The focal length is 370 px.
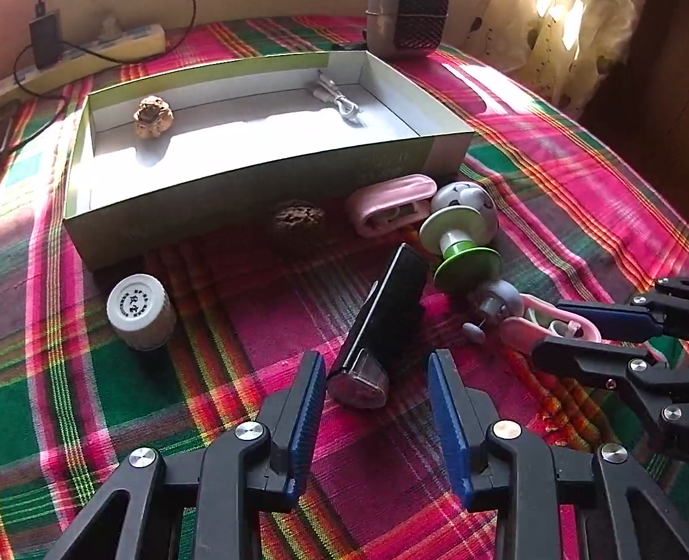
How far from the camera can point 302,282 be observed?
0.168 m

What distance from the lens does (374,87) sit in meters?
0.290

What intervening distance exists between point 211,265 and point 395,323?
0.091 m

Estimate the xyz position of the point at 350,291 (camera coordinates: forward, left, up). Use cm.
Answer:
(16.9, -0.3, -0.5)

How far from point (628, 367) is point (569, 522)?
7.4 centimetres

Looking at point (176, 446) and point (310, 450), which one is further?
point (176, 446)

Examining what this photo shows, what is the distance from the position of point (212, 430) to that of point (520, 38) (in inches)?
34.24

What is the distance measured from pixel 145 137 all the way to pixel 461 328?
23.1 centimetres

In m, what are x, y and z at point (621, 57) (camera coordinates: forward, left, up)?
(0.563, -0.654, 0.538)

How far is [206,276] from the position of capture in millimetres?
162

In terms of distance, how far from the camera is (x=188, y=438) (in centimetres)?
11.8

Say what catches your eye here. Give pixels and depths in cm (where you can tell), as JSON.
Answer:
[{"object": "black flashlight", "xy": [385, 321], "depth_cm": 13.3}, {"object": "white jar", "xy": [138, 307], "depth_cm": 12.6}, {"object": "white cable", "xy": [337, 102]}, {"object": "open green box", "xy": [257, 188], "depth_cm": 17.0}, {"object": "walnut", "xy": [153, 116], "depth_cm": 20.1}, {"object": "grey heater", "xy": [409, 10], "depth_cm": 32.4}]

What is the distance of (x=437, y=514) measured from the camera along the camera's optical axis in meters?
0.112

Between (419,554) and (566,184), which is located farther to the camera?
(566,184)

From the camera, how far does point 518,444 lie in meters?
0.070

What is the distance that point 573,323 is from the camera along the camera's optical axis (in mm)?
145

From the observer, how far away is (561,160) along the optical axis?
0.291 meters

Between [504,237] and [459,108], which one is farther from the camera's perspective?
[459,108]
